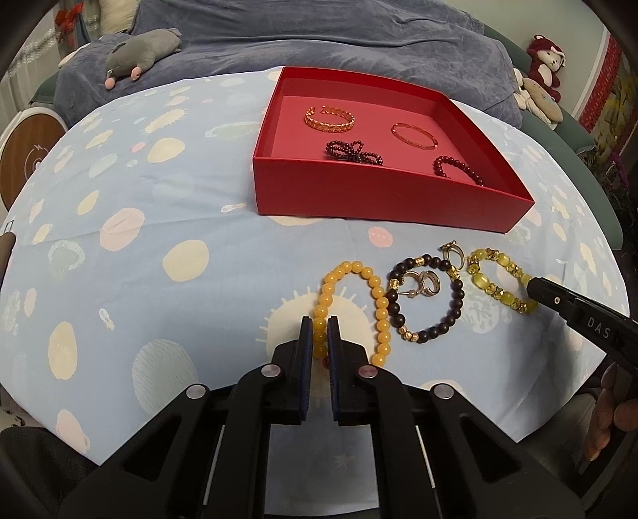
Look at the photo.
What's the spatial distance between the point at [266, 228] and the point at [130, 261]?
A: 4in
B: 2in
A
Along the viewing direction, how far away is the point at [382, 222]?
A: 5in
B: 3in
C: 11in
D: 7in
D
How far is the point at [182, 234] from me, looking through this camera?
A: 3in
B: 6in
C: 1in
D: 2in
B
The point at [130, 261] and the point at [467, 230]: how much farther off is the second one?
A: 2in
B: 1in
A
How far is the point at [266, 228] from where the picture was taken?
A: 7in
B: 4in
A
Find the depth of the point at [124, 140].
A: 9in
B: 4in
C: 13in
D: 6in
A
